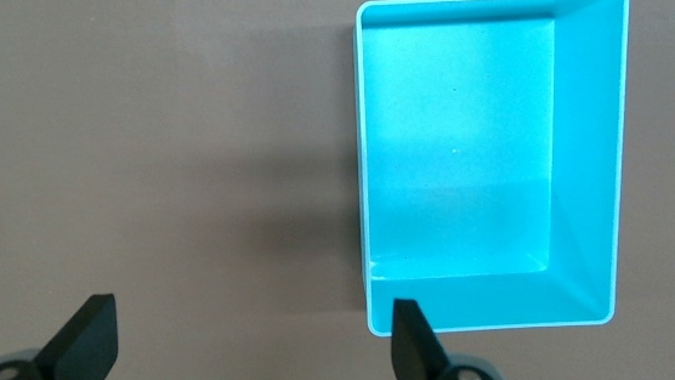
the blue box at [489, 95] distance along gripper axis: 0.364 meters
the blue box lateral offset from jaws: 0.237 meters right
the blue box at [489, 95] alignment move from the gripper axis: 0.237 meters right / 0.067 meters up
